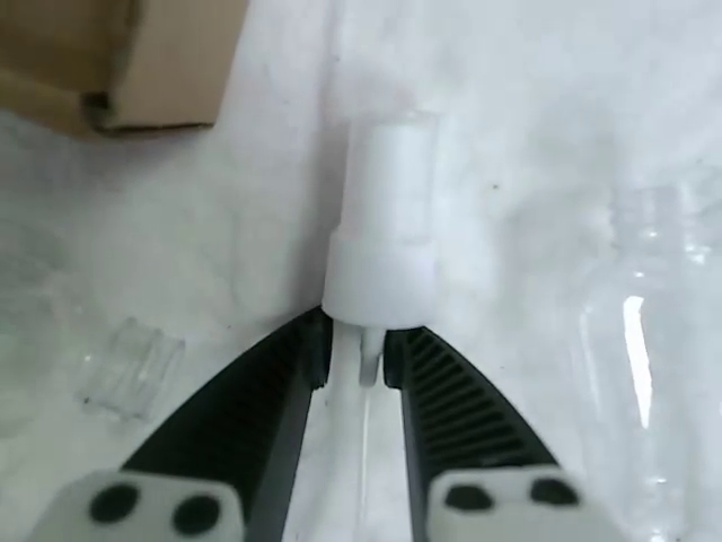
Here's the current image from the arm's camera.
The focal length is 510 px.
<question>Distance from camera to the surface at (x=423, y=175): does it exceed 0.05 m?</question>
<answer>yes</answer>
<question>What's the depth of the surface at (x=583, y=521) in this frame?</question>
<answer>about 0.075 m</answer>
<question>More than 0.09 m between the camera and the surface at (x=627, y=437)?</question>
<answer>yes</answer>
